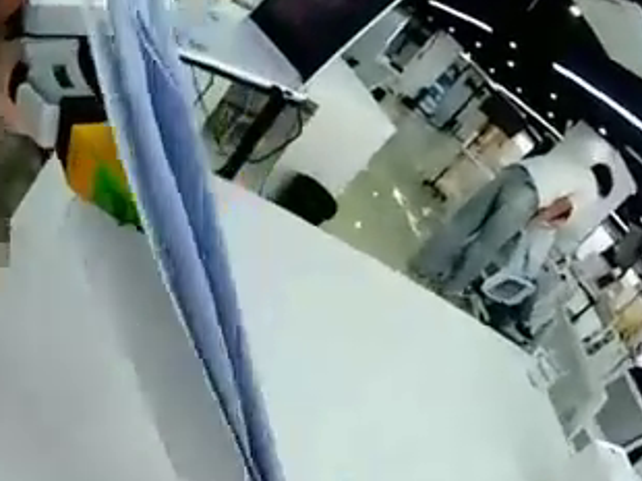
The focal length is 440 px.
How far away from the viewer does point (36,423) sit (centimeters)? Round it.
23 cm.
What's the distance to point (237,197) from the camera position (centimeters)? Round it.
63 cm.
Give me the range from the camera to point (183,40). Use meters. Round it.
0.57 m.
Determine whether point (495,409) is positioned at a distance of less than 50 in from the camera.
Yes.
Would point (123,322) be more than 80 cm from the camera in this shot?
No.
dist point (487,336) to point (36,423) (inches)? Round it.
36 in.
